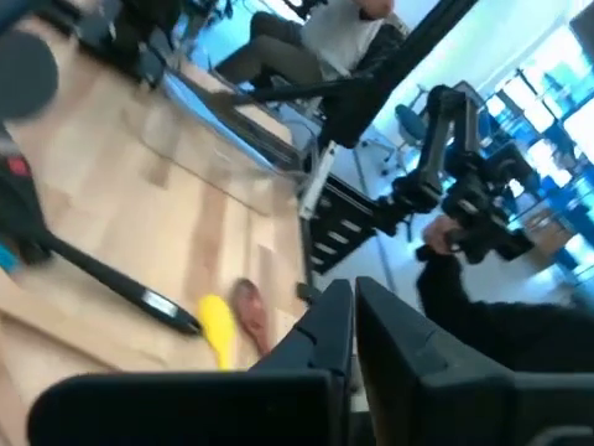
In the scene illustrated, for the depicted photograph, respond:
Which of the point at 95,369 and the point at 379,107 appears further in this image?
the point at 379,107

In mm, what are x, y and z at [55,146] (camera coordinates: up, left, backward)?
(85, 269, -460)

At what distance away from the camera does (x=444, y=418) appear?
4.9 cm

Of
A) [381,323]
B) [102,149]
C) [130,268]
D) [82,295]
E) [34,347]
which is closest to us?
[381,323]

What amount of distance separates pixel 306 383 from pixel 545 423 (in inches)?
0.88

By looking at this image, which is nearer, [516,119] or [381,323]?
[381,323]

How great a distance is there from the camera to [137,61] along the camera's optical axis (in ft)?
2.07

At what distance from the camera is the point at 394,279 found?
272.4cm

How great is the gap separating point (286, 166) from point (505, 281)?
401.9 centimetres

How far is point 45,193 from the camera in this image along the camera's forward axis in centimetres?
41.4

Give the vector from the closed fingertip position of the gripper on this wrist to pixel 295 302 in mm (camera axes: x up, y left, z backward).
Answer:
(-90, 18, -447)

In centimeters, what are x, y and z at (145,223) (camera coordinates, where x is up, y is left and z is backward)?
(-0.1, 17.5, -47.4)

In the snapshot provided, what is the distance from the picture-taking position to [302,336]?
0.235 feet

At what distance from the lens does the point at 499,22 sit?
12.096 feet

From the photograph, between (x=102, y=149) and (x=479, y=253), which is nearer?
(x=102, y=149)

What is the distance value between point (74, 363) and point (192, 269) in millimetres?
166

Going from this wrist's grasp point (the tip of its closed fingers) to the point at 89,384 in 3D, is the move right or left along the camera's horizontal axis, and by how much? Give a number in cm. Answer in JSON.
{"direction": "left", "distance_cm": 3.5}

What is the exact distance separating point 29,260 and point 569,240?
213.27 inches

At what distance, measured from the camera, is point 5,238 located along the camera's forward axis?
346mm

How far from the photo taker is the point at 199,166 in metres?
0.60

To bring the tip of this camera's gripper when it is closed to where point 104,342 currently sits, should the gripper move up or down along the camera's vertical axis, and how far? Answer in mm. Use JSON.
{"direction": "down", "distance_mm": 82}

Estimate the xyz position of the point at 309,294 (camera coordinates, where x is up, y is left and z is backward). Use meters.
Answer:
(-0.102, -0.019, -0.576)

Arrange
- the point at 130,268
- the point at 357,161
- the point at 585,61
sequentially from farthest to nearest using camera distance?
the point at 585,61 > the point at 357,161 > the point at 130,268

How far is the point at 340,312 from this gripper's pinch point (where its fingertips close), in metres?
0.03

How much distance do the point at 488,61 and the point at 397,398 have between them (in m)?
4.57

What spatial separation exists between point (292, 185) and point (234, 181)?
4.04 inches

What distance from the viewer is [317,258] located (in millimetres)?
922
